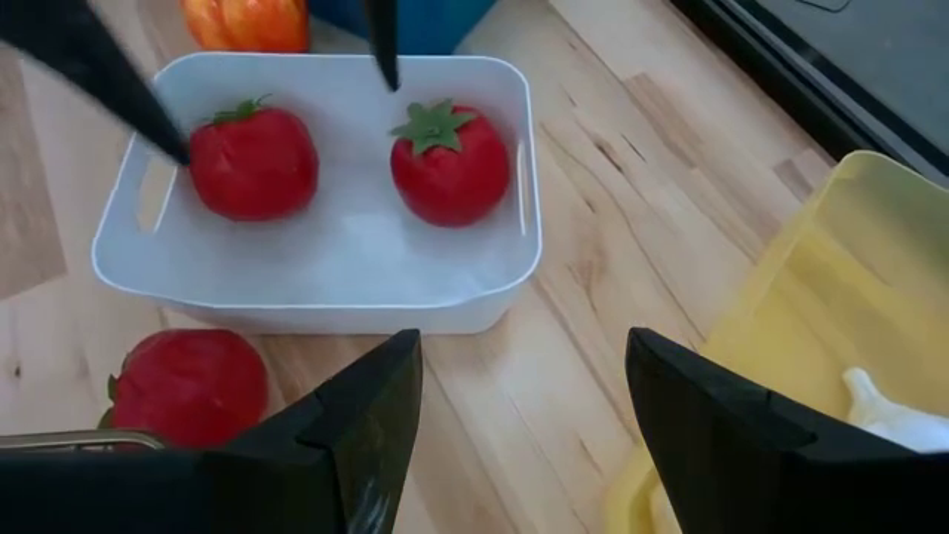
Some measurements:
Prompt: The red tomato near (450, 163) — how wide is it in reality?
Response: ~6.5 centimetres.

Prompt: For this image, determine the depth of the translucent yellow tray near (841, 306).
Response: ~29.7 centimetres.

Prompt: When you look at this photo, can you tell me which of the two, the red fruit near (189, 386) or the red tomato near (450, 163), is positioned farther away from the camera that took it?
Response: The red tomato.

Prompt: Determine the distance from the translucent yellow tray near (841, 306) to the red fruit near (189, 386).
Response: ~36.2 centimetres.

